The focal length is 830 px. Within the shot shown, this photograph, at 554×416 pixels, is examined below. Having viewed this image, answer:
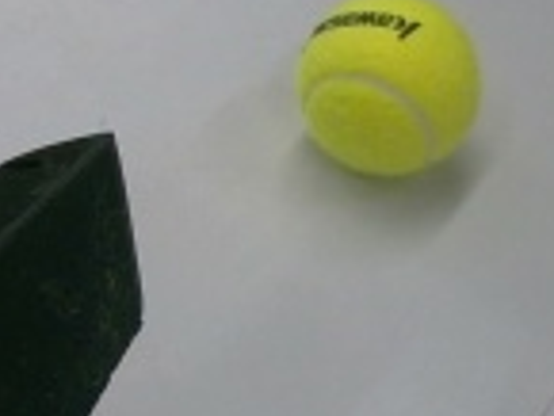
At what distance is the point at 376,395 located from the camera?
259 millimetres

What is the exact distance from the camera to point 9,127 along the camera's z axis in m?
0.331

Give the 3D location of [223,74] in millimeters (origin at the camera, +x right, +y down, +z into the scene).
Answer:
(-20, -55, 355)

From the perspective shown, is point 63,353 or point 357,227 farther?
point 357,227

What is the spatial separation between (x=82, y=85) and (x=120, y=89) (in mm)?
15

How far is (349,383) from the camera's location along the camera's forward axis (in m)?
0.261

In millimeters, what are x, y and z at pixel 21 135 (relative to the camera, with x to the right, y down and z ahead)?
(-91, -26, 329)

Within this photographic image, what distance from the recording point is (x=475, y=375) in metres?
0.263

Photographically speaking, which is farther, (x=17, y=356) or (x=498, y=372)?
(x=498, y=372)

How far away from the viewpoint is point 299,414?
255 mm

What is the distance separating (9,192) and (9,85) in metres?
0.272

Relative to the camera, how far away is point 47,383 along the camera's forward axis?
0.084 m

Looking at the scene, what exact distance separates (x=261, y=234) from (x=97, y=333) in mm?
207

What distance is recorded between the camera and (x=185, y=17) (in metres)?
0.378

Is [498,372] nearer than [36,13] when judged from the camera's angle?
Yes

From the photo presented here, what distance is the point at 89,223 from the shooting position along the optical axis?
0.092m
